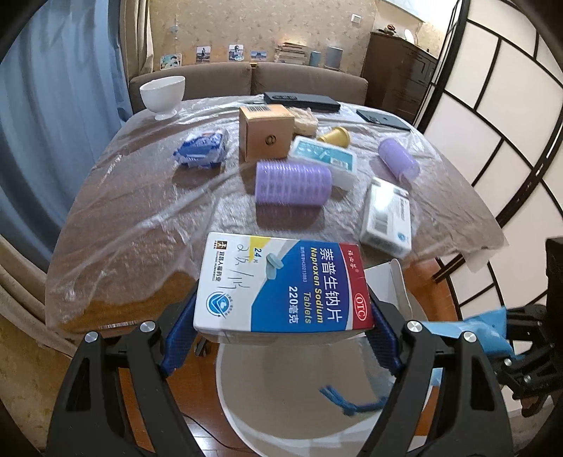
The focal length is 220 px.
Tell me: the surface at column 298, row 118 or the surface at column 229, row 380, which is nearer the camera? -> the surface at column 229, row 380
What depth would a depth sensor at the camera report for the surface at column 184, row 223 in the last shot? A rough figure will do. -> 182 mm
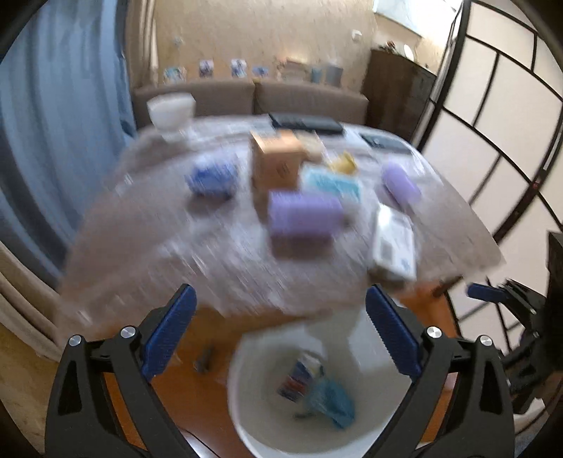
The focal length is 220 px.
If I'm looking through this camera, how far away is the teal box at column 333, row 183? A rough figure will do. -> 252 mm
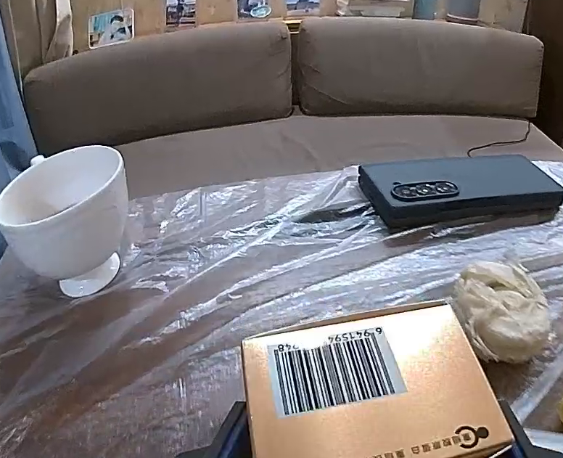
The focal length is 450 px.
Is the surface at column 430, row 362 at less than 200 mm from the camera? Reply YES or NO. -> YES
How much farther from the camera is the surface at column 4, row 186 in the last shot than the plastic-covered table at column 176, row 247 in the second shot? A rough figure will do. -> 1034 mm
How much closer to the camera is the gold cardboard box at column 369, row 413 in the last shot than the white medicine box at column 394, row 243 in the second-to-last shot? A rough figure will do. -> 125 mm
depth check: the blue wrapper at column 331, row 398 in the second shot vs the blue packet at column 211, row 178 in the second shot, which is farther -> the blue wrapper
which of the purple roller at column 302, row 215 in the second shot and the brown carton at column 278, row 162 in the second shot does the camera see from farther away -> the brown carton
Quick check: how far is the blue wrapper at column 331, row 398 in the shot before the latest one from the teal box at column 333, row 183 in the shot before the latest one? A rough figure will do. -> 377 mm
